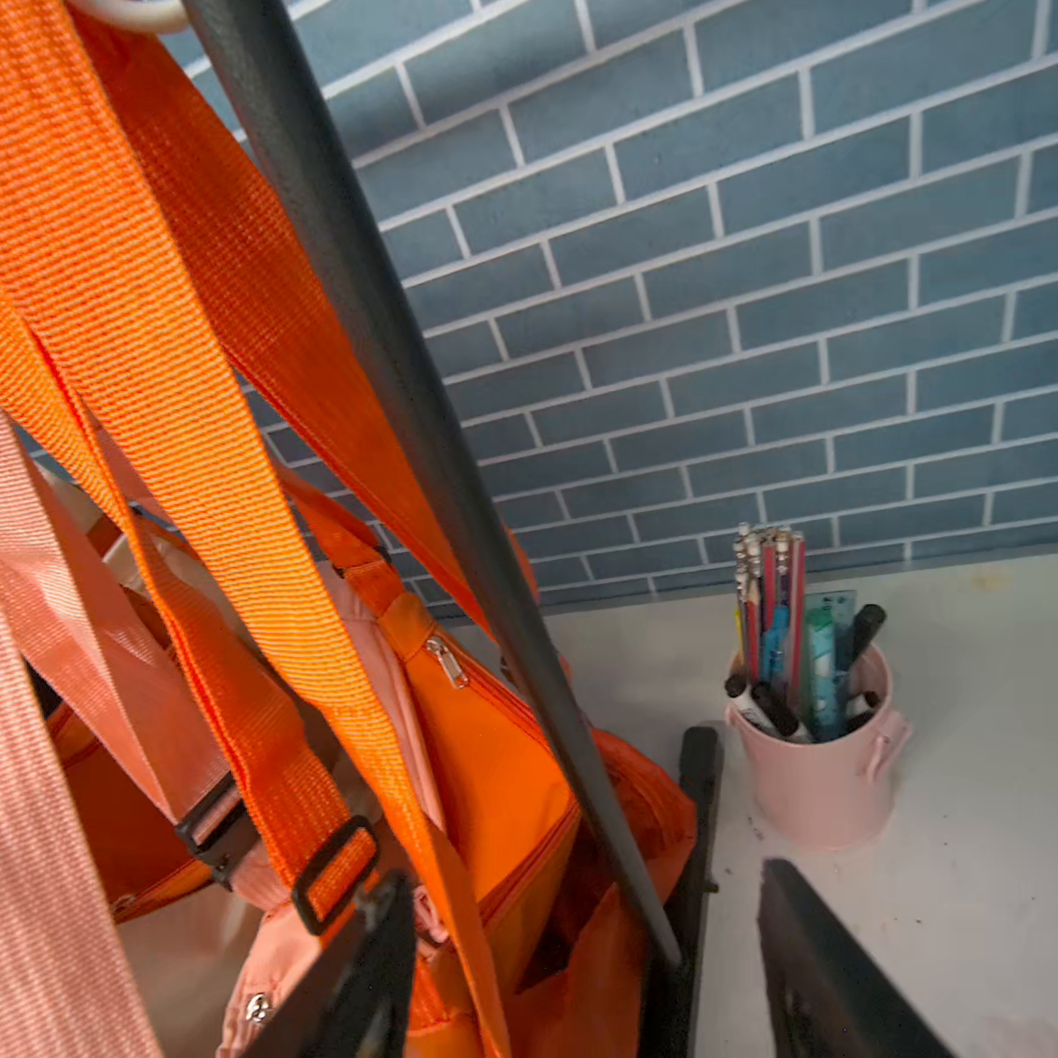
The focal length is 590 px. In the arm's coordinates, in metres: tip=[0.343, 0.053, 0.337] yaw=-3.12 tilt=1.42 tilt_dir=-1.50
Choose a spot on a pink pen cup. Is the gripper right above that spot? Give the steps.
Pink pen cup: pixel (819, 778)
Going straight down, the gripper lands: below the picture
Error right in the picture ~ 0.072 m
Error up in the picture ~ 0.162 m
Picture right, in the arm's axes = (cos(yaw), sin(yaw)) = (cos(-3.12), sin(-3.12)) = (-1.000, -0.022)
Picture up, in the arm's axes = (-sin(yaw), cos(yaw)) = (0.022, -1.000)
Move = error right * picture right + error up * picture up = 0.072 * (-1.000, -0.022) + 0.162 * (0.022, -1.000) = (-0.068, -0.164) m
Goal = tip + move = (0.343, 0.053) + (-0.068, -0.164) = (0.275, -0.111) m
Length of the move = sqrt((-0.068)**2 + (-0.164)**2) = 0.178 m
Lined up (within 0.02 m)? 0.178 >= 0.02, so no
